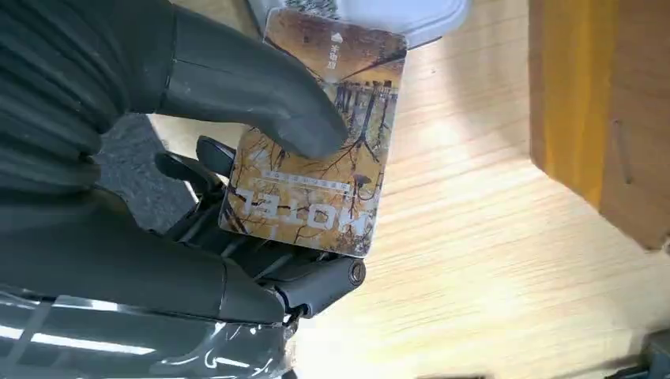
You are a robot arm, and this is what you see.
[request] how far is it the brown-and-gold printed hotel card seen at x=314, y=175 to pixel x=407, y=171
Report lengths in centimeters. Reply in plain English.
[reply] A straight line from the brown-and-gold printed hotel card seen at x=314, y=175 to pixel x=407, y=171 would be 10.0 cm long.
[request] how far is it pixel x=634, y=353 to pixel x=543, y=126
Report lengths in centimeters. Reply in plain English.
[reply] A straight line from pixel x=634, y=353 to pixel x=543, y=126 would be 28.8 cm long.
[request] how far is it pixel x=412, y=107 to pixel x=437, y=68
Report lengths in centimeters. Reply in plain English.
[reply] A straight line from pixel x=412, y=107 to pixel x=437, y=68 would be 2.4 cm long.
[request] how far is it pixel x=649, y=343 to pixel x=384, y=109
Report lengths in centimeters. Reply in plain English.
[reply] A straight line from pixel x=649, y=343 to pixel x=384, y=109 would be 37.9 cm long.
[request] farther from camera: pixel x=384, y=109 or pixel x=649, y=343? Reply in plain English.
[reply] For pixel x=384, y=109 versus pixel x=649, y=343, the deeper object is pixel x=649, y=343.
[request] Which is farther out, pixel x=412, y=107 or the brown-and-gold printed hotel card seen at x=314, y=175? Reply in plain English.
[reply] As for pixel x=412, y=107 and the brown-and-gold printed hotel card seen at x=314, y=175, the farther away is pixel x=412, y=107.
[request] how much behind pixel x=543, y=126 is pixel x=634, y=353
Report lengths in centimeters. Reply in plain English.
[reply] The additional distance from the camera to pixel x=634, y=353, beyond pixel x=543, y=126, is 13.5 cm.
